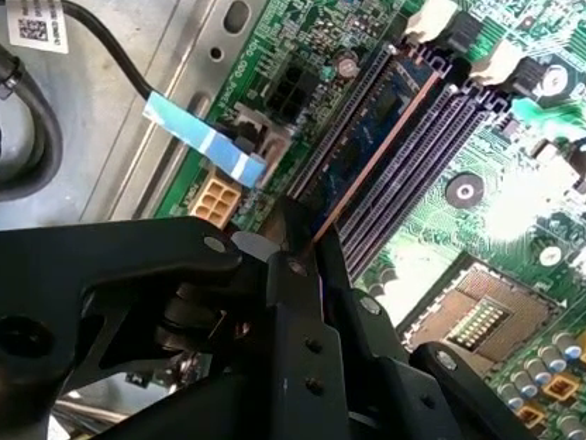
[request] Let me know the depth of the ram at (369, 162). (in inches)
[reply] Close to 6 inches.
[request] is the spot at pixel (527, 181) further away than 4 inches from cam
[reply] yes
[request] How far from the camera would you say the spot at pixel (217, 99) is? (in inches)
[reply] Approximately 6 inches.
[request] distance from camera to the spot at pixel (458, 329)? (in inches)
[reply] 8 inches.
[request] I'd like the distance from the camera to the spot at pixel (121, 234). (in inches)
[reply] 4 inches, roughly.
[request] between the spot at pixel (11, 52) and the spot at pixel (292, 370) which is further from camera
[reply] The spot at pixel (11, 52), it's more distant.
[request] Work out how far the spot at pixel (399, 373) is from the camera's viewpoint. (in inches)
[reply] Roughly 4 inches from the viewpoint.
